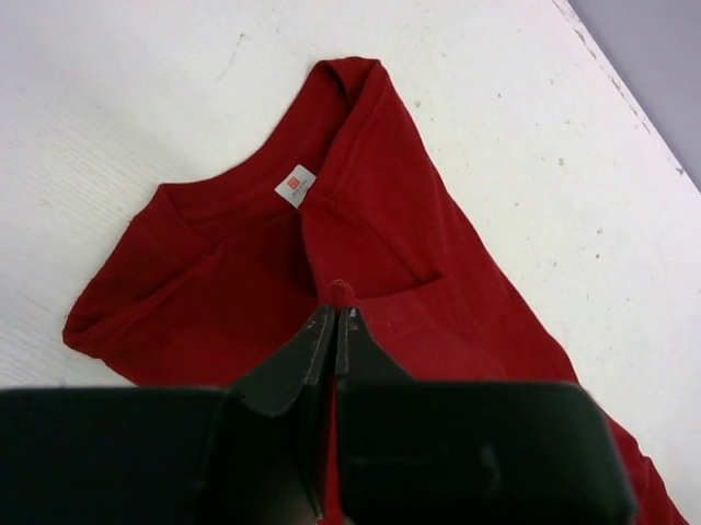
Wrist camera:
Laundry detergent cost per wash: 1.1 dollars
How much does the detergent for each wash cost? 1.1 dollars
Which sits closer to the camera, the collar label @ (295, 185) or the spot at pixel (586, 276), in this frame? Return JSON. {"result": "collar label @ (295, 185)"}
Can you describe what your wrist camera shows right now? A red garment with a small pale label at its neckline lies on a worn white surface. My dark gripper fingers reach in from the bottom of the view, over the fabric. A plain grey area is visible beyond the surface in the top right corner.
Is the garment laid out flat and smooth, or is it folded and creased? It is folded over and creased.
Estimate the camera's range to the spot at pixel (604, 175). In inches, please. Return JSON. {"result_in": 18.4}
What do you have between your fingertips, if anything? A bit of red fabric
